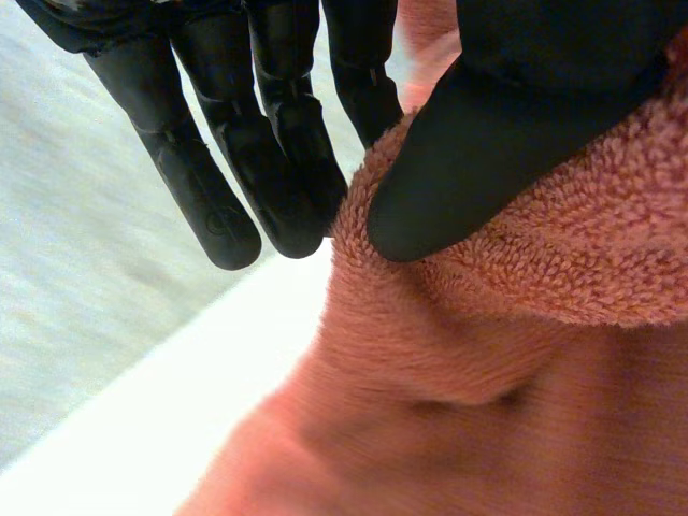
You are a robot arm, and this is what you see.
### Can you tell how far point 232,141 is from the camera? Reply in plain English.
Depth: 0.123 m.

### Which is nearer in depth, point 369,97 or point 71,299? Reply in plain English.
Point 369,97 sits closer.

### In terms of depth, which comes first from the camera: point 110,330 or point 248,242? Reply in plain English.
Point 248,242.

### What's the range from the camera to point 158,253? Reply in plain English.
Around 0.629 m.

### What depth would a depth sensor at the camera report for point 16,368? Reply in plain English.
Point 16,368 sits about 0.517 m away.

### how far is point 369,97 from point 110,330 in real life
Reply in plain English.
Estimated: 0.572 m.

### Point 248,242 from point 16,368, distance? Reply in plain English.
0.566 m or so.

